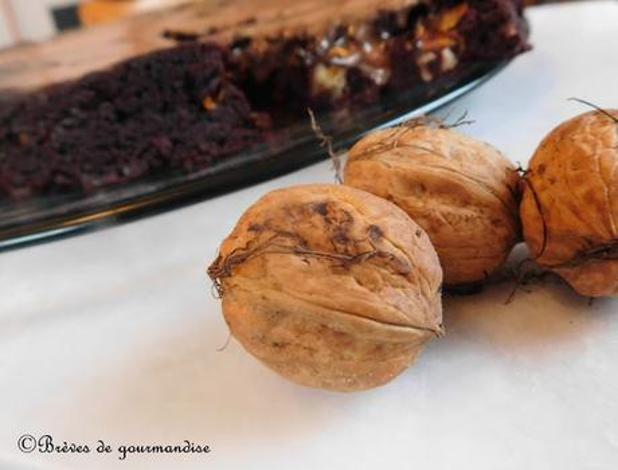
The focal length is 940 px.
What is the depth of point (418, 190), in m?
0.179
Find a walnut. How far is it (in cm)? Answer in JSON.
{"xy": [329, 285], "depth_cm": 15.8}
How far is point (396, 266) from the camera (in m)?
0.160
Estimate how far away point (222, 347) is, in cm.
19.1
